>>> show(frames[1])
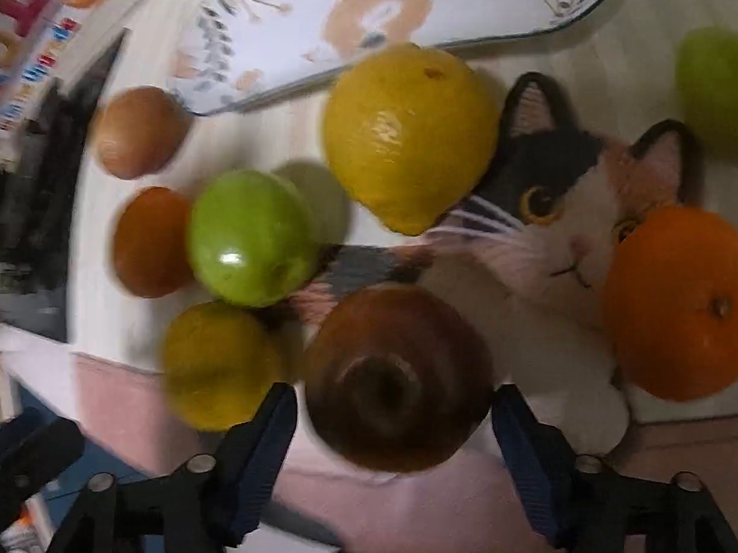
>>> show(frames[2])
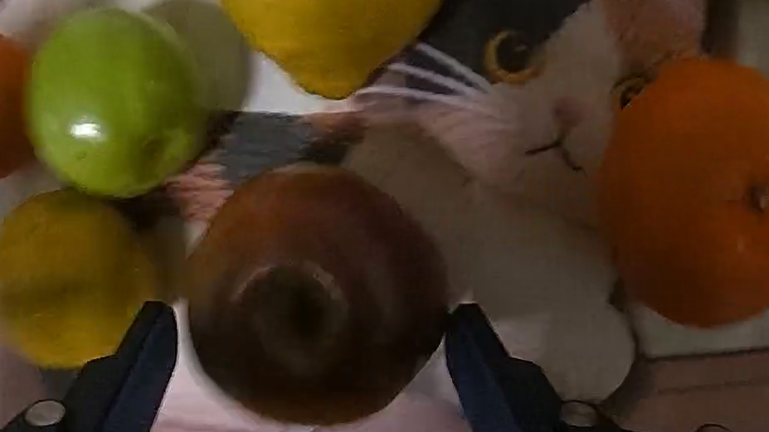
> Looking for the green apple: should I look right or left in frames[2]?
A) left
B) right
A
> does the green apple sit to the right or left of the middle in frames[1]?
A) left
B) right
A
